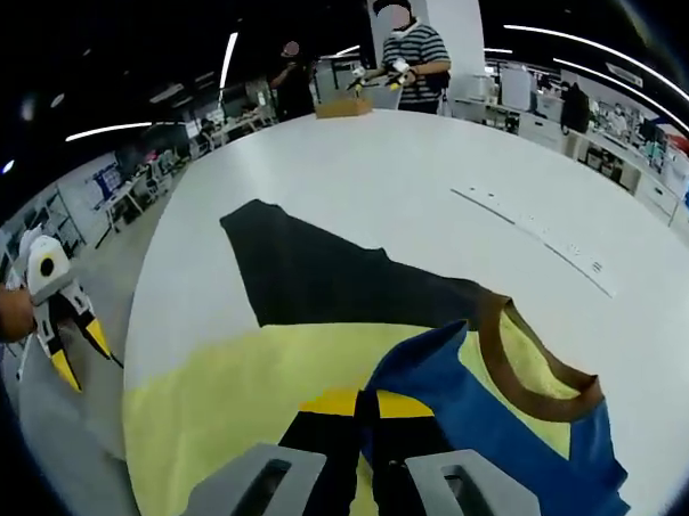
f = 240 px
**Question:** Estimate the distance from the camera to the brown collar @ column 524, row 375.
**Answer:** 12.6 cm

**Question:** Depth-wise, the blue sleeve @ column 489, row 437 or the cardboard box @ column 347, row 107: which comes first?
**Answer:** the blue sleeve

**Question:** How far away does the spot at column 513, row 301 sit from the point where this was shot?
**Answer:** 18.2 cm

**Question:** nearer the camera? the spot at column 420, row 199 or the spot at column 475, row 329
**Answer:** the spot at column 475, row 329

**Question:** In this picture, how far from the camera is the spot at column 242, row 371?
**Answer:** 17.5 cm

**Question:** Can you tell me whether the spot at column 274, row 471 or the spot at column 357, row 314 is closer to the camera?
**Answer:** the spot at column 274, row 471

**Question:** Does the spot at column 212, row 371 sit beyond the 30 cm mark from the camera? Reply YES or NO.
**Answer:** NO

